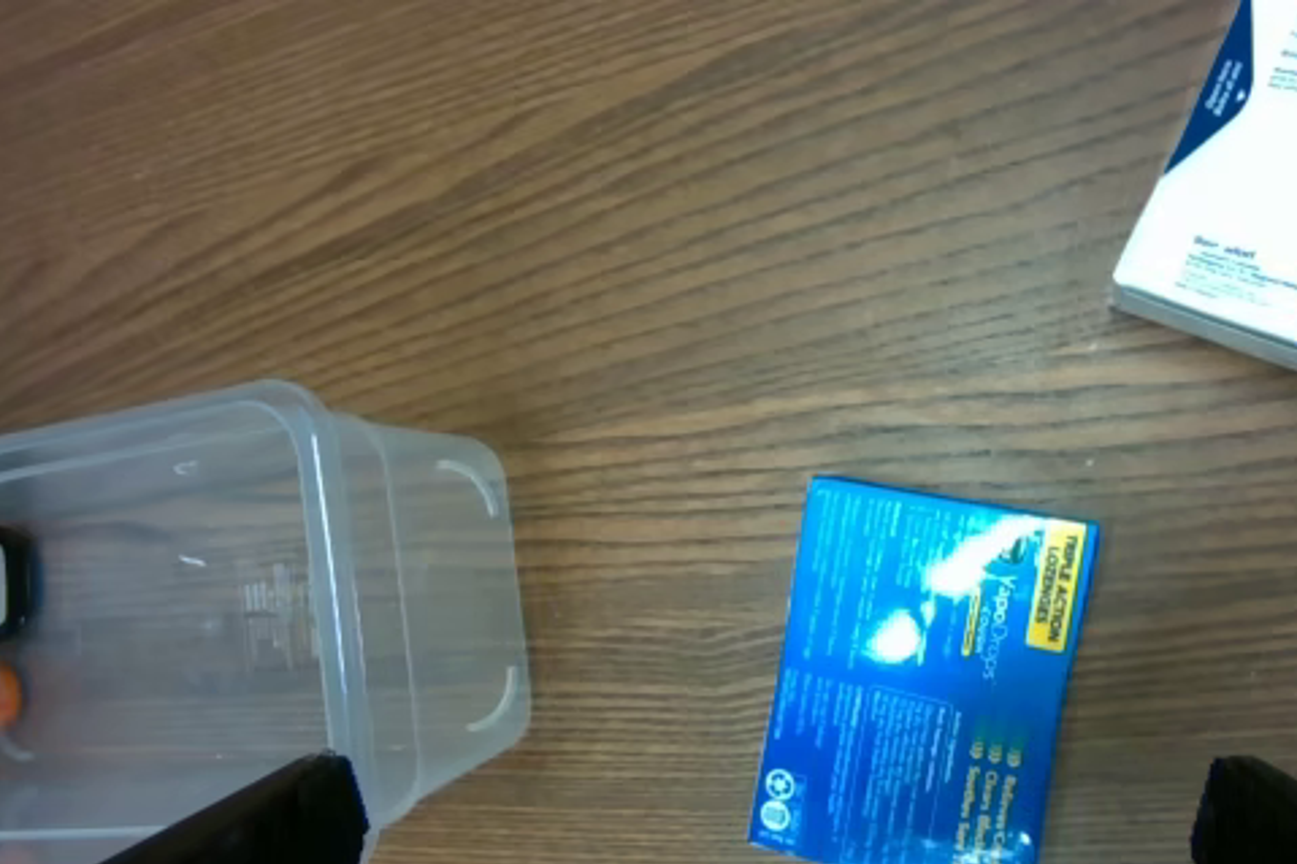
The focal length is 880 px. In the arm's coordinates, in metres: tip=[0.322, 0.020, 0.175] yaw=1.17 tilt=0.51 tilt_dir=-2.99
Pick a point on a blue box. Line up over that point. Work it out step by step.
Blue box: pixel (940, 583)
Spot straight below the gripper: (928, 611)
Offset right in the image ~ 0.003 m
Offset up in the image ~ 0.008 m
Image right, in the arm's axes = (cos(yaw), sin(yaw)) = (cos(1.17), sin(1.17)) = (0.390, 0.921)
Image up, in the arm's axes = (-sin(yaw), cos(yaw)) = (-0.921, 0.390)
Move = offset right * image right + offset up * image up = 0.003 * (0.390, 0.921) + 0.008 * (-0.921, 0.390) = (-0.006, 0.006) m
New position = tip + move = (0.322, 0.020) + (-0.006, 0.006) = (0.316, 0.026) m
Distance to move = sqrt((-0.006)**2 + 0.006**2) = 0.008 m
Lined up before the move (within 0.02 m)? 0.008 < 0.02, so yes
